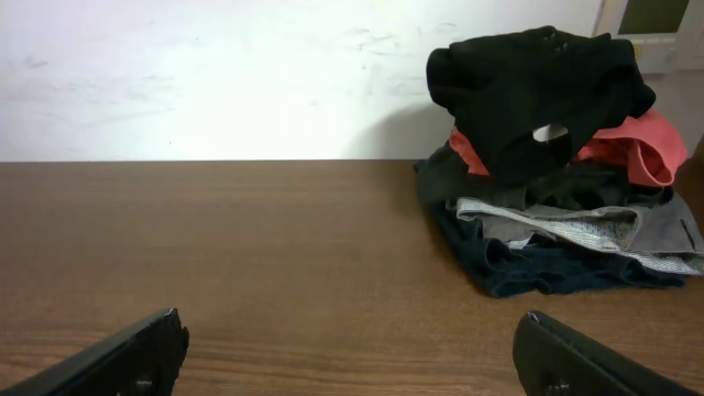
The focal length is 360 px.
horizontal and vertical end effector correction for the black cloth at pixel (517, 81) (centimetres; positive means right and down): 15, -3
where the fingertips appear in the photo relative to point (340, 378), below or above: above
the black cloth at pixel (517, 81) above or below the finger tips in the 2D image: above
